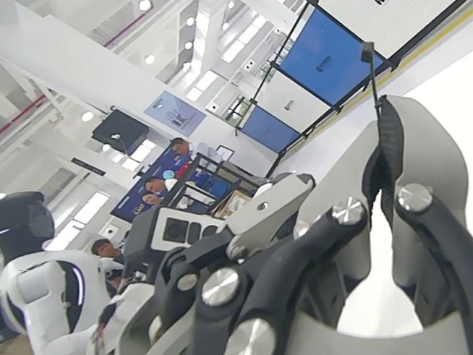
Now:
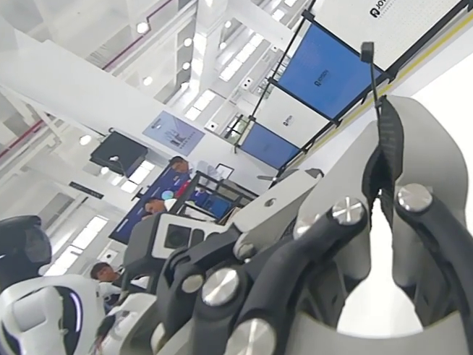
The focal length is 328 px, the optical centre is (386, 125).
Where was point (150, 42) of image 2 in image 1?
[152, 20]
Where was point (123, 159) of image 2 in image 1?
[124, 137]
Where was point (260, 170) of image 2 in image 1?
[260, 153]
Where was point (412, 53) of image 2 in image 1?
[416, 42]
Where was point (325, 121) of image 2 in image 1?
[326, 107]
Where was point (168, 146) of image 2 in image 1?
[170, 126]
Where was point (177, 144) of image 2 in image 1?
[178, 124]
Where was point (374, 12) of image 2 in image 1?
out of view
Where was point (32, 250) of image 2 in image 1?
[36, 225]
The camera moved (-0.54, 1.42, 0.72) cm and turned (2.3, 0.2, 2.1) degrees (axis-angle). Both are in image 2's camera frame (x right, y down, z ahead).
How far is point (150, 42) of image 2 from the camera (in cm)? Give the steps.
Match in image 1: (152, 20)
Lens distortion: too large to triangulate
Estimated depth ≈ 691.0 cm
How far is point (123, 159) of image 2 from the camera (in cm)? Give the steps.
Match in image 1: (124, 137)
Lens distortion: too large to triangulate
Estimated depth ≈ 483.0 cm
